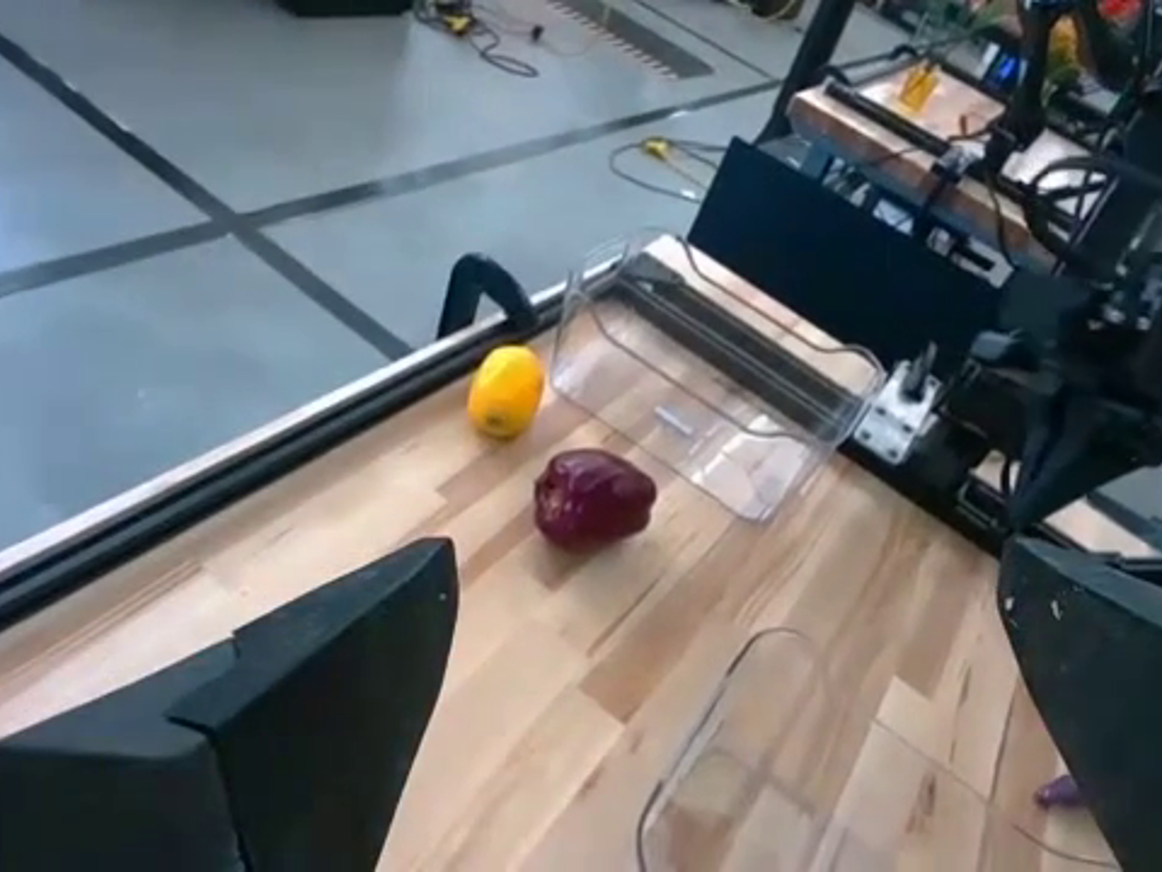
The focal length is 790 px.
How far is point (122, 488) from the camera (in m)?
1.400
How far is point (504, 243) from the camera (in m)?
2.396
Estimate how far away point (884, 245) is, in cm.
163.4
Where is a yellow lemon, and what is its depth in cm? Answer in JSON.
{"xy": [507, 383], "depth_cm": 58.7}
